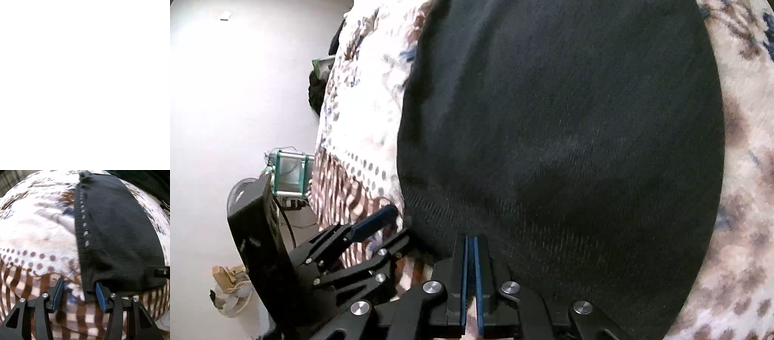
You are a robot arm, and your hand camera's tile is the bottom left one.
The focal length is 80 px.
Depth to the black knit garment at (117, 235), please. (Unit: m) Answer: 0.167m
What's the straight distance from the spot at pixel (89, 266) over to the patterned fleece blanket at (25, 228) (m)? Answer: 0.189m
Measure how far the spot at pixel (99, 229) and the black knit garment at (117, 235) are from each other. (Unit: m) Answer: 0.043m
